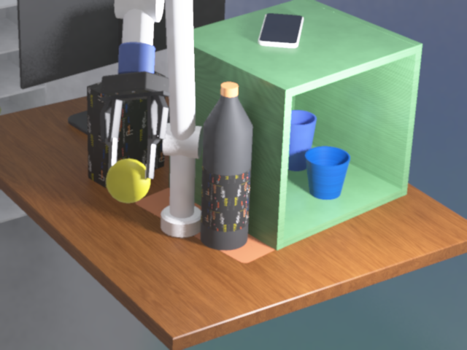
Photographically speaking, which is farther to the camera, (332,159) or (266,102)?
(332,159)

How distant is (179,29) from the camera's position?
2.363 meters

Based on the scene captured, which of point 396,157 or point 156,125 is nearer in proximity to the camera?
point 156,125

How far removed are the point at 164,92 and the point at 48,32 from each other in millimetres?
792

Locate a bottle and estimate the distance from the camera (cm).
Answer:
(226, 173), 249.4 cm

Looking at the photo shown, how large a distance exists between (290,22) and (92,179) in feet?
1.652

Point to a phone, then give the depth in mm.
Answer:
[281, 30], 2655 mm

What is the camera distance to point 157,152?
9.287 feet

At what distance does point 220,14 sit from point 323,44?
0.528 meters

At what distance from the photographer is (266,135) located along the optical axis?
8.208 feet

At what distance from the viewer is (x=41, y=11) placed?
277.4 cm

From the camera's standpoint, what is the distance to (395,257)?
257.0cm

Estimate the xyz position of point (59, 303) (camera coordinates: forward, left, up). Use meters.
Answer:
(3.940, 0.489, -0.362)

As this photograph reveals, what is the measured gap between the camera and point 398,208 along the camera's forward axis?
2735 millimetres

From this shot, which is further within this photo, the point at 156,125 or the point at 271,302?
the point at 271,302

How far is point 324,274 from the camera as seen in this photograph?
8.223 feet

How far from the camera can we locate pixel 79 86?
13.637 ft

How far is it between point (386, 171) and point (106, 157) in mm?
556

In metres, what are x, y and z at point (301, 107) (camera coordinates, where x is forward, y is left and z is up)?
(2.928, -0.143, 0.141)
